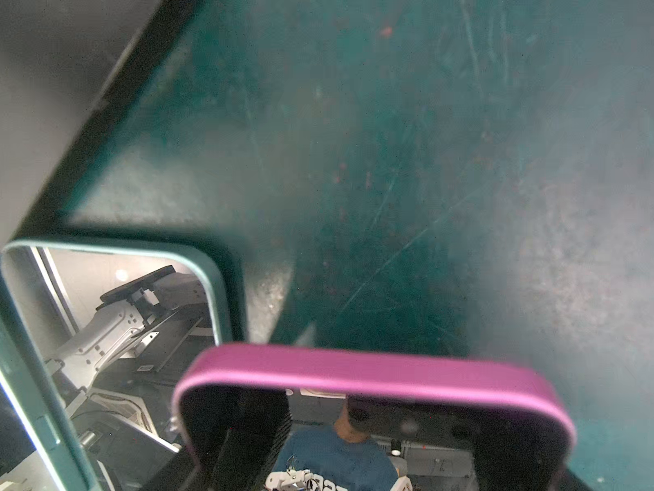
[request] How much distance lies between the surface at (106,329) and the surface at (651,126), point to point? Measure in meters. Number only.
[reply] 0.178
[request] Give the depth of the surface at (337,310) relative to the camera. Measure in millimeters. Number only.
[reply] 93
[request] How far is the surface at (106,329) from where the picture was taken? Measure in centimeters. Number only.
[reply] 11.3
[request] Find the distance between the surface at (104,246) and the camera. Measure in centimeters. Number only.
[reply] 9.4
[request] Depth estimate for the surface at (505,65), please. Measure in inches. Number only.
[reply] 2.4
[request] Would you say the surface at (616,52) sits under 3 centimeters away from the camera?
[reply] No
